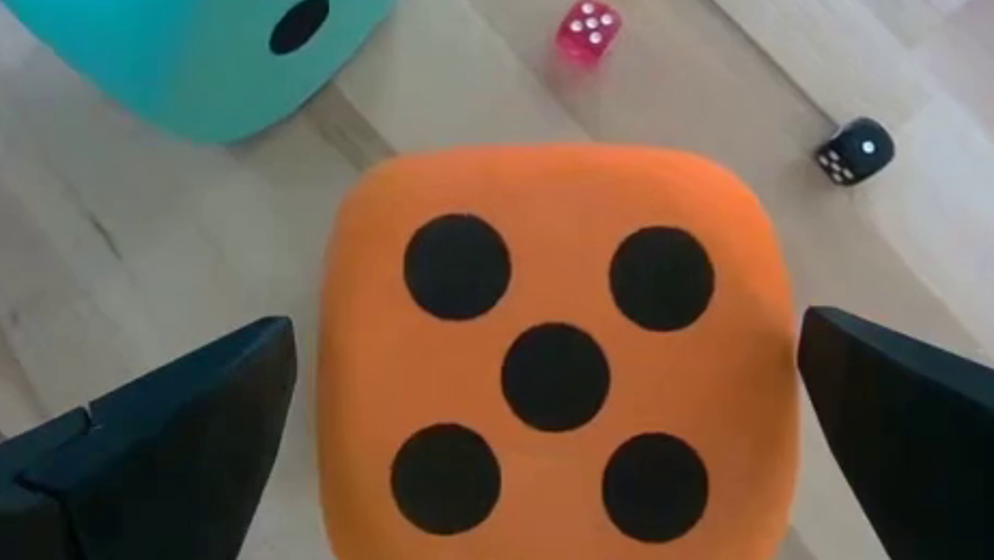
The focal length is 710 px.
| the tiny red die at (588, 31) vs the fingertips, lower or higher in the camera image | higher |
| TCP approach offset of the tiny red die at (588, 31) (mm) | 97 |
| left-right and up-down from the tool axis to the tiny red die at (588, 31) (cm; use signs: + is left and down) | -1.3, -4.1 |
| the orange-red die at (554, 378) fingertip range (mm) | 4 |
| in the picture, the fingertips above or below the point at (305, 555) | above |
